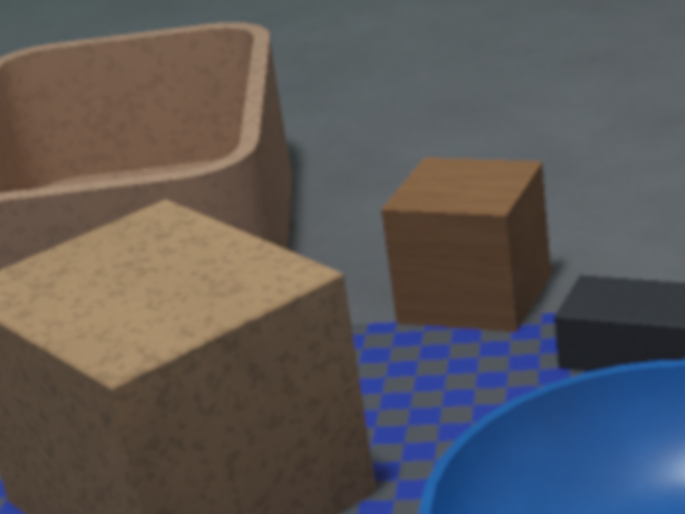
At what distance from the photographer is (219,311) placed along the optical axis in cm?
44.2

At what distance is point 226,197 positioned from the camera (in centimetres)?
56.9

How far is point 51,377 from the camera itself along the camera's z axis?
1.447ft

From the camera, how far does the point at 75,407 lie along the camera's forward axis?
436mm

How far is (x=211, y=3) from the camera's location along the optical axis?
0.971 meters

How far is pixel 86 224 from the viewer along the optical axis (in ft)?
1.865

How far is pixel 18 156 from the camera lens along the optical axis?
2.341ft

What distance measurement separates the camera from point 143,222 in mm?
503

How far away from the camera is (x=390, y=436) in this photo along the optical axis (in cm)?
51.3
